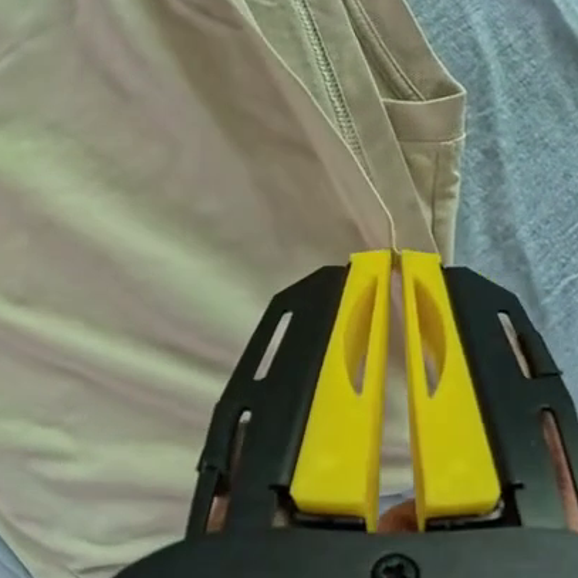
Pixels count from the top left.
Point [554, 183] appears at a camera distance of 19.0 centimeters.
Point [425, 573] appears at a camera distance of 4.4 centimeters.
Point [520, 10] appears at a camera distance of 17.1 centimeters.
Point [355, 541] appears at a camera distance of 5.0 centimeters.
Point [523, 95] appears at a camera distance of 18.0 centimeters.
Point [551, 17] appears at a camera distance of 17.0 centimeters.
